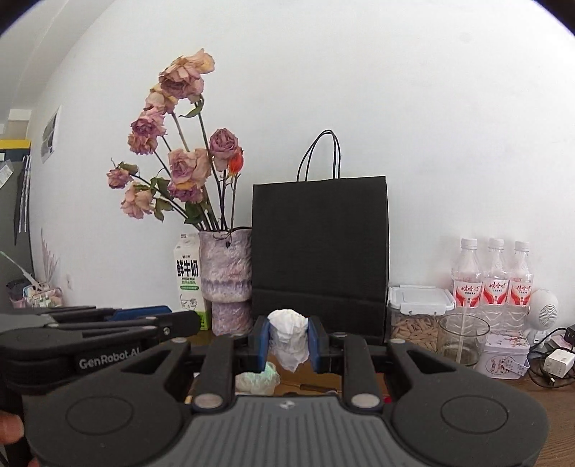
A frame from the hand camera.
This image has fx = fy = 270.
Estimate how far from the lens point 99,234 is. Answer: Roughly 92.9 cm
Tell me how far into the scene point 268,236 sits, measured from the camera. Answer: Roughly 49.0 cm
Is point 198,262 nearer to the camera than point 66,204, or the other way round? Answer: Point 198,262
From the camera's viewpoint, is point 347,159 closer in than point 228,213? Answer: Yes
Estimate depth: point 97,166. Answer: Roughly 88.7 cm
